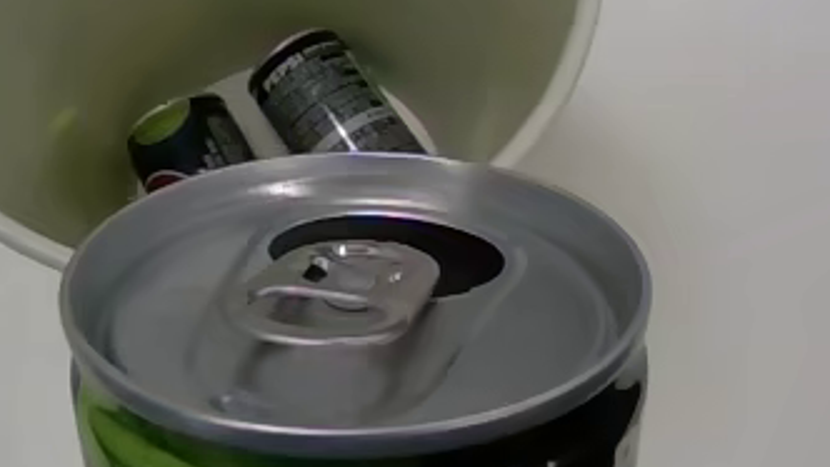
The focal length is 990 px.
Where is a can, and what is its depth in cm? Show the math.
Pixel: (316, 88)
Edges: (286, 146), (372, 82)
Apparent span = sqrt((372 - 286)^2 + (146 - 82)^2) = 107 px
True span ≈ 4.8 cm
Depth = focal length * true span / apparent span = 990 * 4.8 / 107 = 44.4 cm
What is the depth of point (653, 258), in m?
0.471
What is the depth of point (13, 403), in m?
0.451
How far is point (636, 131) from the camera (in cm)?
49.4
